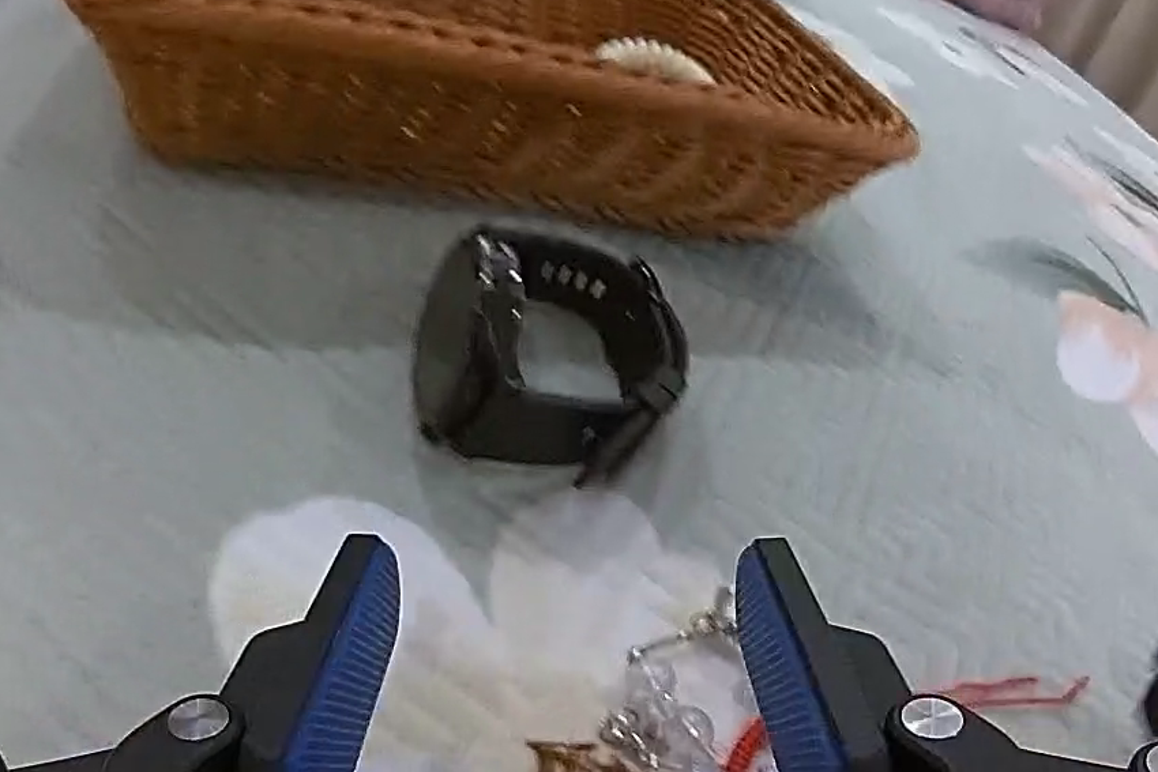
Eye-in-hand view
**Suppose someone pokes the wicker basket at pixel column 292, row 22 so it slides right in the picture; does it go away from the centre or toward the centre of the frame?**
toward the centre

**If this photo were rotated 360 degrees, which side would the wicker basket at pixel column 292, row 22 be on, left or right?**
left

